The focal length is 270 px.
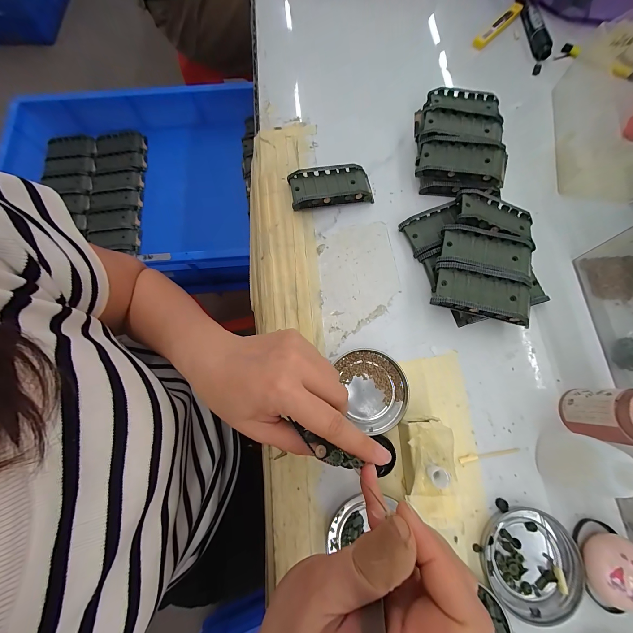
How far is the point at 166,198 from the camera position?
21.78 inches

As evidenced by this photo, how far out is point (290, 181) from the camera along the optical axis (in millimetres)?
321

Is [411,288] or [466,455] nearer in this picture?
[466,455]

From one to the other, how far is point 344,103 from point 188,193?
0.45 meters

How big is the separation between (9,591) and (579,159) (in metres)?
0.57

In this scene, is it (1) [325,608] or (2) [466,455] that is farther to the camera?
(2) [466,455]

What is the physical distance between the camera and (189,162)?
0.57m

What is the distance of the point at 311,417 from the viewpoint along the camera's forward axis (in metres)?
0.17

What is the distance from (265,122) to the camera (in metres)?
0.37

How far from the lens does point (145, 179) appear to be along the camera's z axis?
553mm

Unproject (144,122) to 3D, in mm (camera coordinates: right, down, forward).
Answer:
(-351, -395, 551)

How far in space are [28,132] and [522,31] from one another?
35.15 inches

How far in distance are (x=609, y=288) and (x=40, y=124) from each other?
959mm

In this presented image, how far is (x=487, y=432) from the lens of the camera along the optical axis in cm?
26.0

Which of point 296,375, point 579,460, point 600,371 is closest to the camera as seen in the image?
point 296,375

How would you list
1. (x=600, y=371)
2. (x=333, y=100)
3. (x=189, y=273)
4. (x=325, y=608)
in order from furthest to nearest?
1. (x=333, y=100)
2. (x=189, y=273)
3. (x=600, y=371)
4. (x=325, y=608)

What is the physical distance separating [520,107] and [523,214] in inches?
7.49

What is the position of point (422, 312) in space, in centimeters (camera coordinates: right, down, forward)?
(11.5, -0.4, 29.2)

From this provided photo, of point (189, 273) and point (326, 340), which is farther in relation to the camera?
point (189, 273)

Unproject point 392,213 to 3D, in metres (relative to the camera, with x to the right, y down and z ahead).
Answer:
(0.092, -0.124, 0.326)

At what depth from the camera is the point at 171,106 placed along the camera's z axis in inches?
21.03

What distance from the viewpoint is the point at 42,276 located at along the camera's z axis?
0.569ft

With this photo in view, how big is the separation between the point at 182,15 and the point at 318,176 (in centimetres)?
76.8
